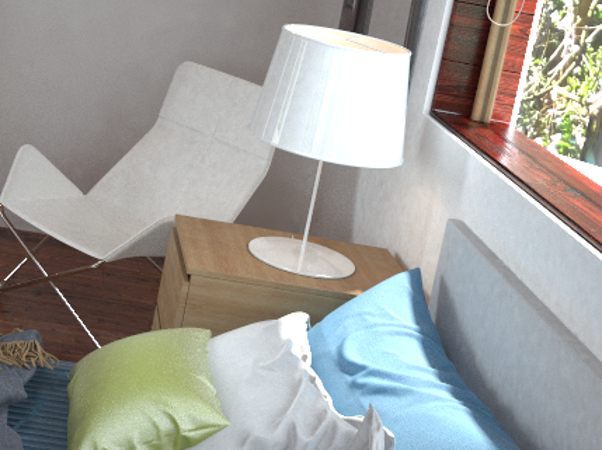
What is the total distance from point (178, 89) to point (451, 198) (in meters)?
1.31

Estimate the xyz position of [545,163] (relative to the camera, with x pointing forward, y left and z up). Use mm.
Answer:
(2989, -570, 152)

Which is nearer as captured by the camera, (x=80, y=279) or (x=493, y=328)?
(x=493, y=328)

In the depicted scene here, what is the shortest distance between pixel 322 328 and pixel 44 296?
1.46 metres

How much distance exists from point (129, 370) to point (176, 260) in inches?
29.9

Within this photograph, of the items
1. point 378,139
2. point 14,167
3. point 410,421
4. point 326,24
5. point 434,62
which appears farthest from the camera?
point 326,24

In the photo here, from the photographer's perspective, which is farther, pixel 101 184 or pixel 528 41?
pixel 101 184

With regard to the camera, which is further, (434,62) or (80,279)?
(80,279)

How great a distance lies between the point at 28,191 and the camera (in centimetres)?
387

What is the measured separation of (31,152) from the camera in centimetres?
390

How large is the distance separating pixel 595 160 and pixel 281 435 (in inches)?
37.7

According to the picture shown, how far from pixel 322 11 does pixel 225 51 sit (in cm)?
39

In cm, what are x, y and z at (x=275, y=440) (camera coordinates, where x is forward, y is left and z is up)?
(226, 5, -37)

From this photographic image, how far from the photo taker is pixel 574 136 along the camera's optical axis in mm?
2850

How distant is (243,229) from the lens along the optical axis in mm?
3412

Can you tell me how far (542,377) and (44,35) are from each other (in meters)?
2.55

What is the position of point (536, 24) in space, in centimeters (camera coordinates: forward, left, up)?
(313, -59, 50)

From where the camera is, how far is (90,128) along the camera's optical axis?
14.8ft

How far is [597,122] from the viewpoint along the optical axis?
2748 mm

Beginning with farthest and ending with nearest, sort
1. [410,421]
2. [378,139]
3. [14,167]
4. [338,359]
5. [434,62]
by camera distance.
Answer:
[14,167], [434,62], [378,139], [338,359], [410,421]

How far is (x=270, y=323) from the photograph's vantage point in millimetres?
2782

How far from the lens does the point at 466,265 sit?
9.52 ft

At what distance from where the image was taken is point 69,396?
2.59 m
